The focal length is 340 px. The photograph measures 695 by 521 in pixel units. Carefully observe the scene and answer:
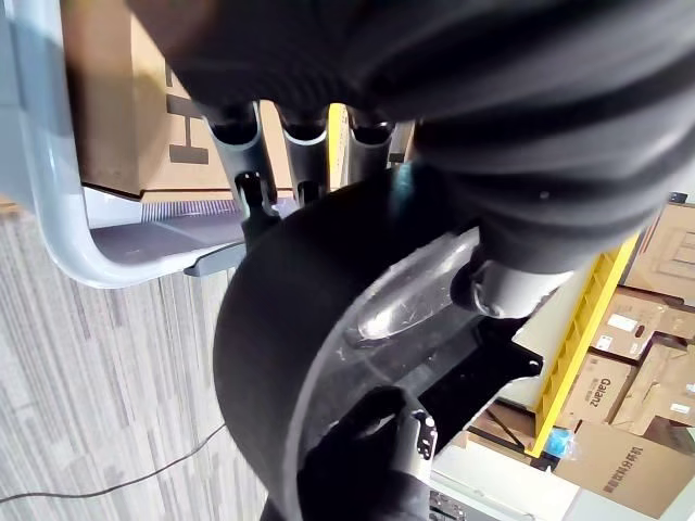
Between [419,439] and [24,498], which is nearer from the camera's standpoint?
[419,439]

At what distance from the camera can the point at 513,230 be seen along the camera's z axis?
7.6 centimetres

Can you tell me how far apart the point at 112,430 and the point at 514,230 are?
995 millimetres

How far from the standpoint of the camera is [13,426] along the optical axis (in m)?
0.606

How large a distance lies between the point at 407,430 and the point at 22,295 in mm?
711

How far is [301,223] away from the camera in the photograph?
10.2 cm

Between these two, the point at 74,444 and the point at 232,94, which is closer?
the point at 232,94

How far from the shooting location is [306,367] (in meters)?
0.107

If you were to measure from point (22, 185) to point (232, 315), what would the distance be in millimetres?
193

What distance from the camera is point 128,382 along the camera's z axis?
789 millimetres

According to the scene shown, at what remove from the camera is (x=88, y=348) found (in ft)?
2.262

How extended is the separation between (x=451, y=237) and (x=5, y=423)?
86.3 cm

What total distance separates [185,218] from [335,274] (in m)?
0.244

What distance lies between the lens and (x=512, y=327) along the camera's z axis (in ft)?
0.966

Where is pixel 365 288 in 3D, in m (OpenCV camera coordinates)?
(0.003, 0.002, 0.095)

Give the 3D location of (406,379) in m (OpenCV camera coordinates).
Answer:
(0.039, 0.074, 0.255)

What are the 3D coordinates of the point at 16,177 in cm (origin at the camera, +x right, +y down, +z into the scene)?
(-20.5, -6.4, 20.3)

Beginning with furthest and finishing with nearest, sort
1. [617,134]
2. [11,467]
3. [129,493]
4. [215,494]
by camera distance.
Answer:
[215,494], [129,493], [11,467], [617,134]

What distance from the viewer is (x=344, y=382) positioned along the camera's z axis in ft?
0.646

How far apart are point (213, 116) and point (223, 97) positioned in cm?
2.1

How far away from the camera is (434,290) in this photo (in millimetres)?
202

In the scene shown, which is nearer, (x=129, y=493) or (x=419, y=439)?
(x=419, y=439)

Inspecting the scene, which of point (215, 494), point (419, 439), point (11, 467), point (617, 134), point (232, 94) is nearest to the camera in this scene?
point (617, 134)
